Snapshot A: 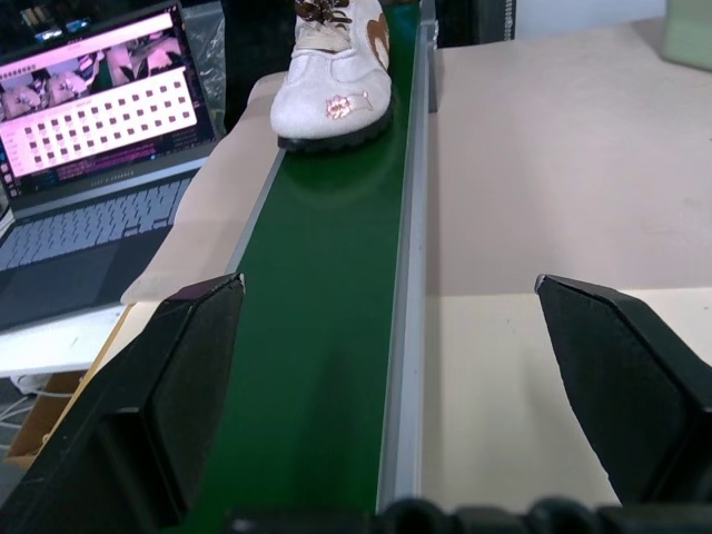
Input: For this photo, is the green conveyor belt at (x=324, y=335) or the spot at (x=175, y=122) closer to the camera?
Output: the green conveyor belt at (x=324, y=335)
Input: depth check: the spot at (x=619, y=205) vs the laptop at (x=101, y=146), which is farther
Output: the laptop at (x=101, y=146)
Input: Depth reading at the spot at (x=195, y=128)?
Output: ~599 millimetres
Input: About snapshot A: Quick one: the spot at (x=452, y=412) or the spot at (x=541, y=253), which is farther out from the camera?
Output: the spot at (x=541, y=253)
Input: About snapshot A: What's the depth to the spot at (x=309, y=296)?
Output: ~188 millimetres
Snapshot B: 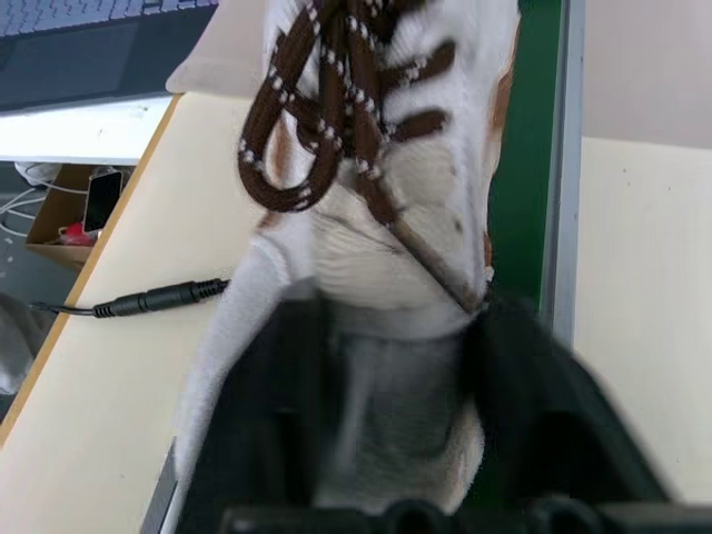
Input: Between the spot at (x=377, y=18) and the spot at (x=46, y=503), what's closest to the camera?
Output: the spot at (x=377, y=18)
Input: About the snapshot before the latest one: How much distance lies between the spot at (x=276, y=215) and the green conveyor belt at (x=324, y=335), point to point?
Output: ~92 millimetres
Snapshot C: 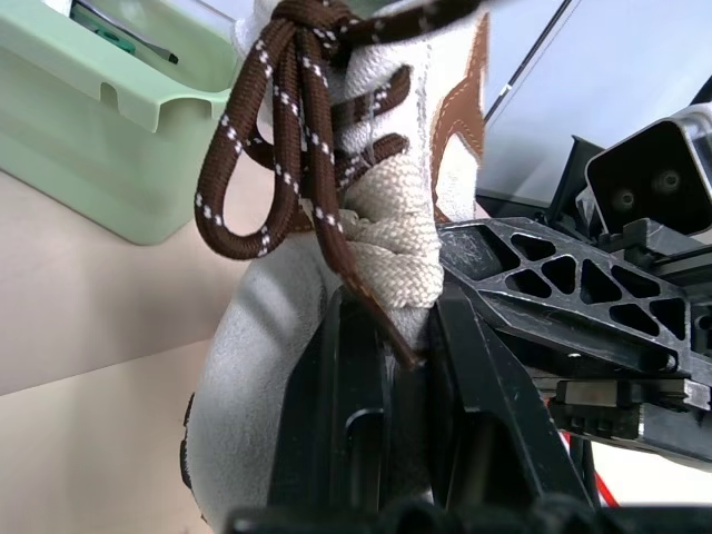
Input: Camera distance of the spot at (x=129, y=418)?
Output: ~240 millimetres
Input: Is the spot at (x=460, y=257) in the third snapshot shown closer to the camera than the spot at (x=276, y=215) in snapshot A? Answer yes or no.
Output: yes
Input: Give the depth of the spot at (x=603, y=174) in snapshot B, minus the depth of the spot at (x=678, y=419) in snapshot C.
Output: 115 millimetres
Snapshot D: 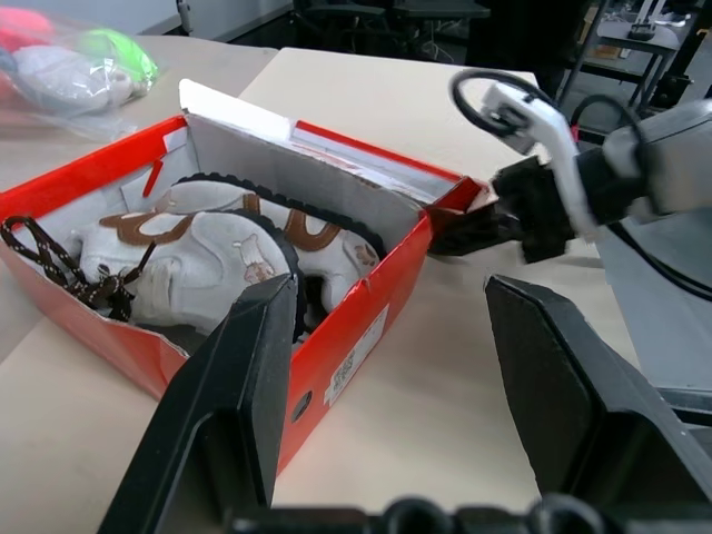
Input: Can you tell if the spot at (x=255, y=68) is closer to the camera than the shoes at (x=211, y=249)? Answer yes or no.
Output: no
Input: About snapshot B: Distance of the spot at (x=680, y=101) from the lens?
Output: ~230 millimetres
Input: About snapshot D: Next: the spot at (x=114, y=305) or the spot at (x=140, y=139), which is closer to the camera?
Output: the spot at (x=114, y=305)
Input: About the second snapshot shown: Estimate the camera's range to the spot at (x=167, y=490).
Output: ~114 millimetres
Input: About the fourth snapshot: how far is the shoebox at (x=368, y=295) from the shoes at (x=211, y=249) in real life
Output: ~82 millimetres
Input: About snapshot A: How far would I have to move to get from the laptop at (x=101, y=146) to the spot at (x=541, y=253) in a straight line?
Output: ~574 millimetres
